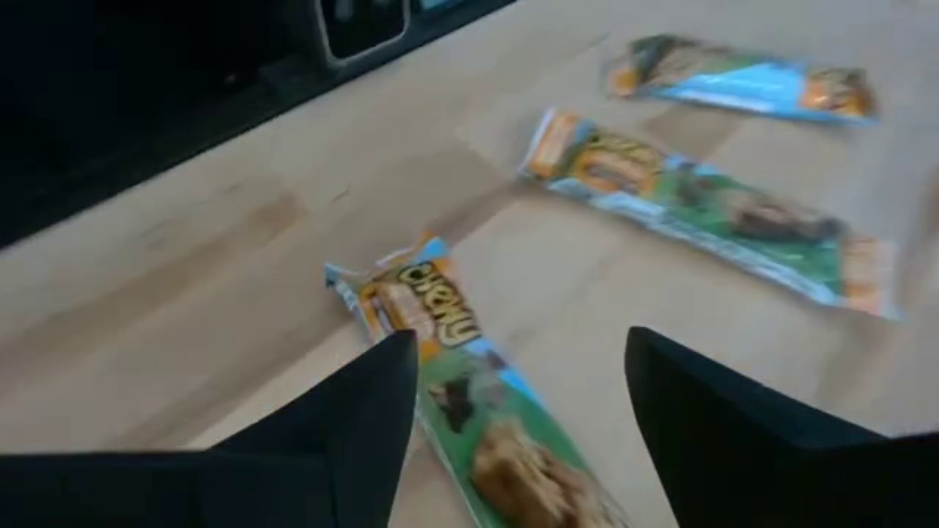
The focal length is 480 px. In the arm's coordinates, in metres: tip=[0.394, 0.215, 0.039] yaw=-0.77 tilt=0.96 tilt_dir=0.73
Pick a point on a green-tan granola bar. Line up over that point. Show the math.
Green-tan granola bar: at (470, 401)
Where the gripper would land: (507, 384)
Offset right in the image ≈ -0.010 m
Offset up in the image ≈ -0.004 m
Image right, in the arm's axes = (cos(yaw), sin(yaw)) = (cos(-0.77), sin(-0.77)) = (0.718, -0.696)
Image up, in the arm's axes = (-sin(yaw), cos(yaw)) = (0.696, 0.718)
Move = offset right × image right + offset up × image up = -0.010 × (0.718, -0.696) + (-0.004) × (0.696, 0.718) = (-0.010, 0.004) m
Goal = tip + move = (0.394, 0.215) + (-0.010, 0.004) = (0.384, 0.219) m
Length of the move = √((-0.010)² + 0.004²) = 0.011 m
Lined up before the move (within 0.02 m)? 0.011 < 0.02, so yes
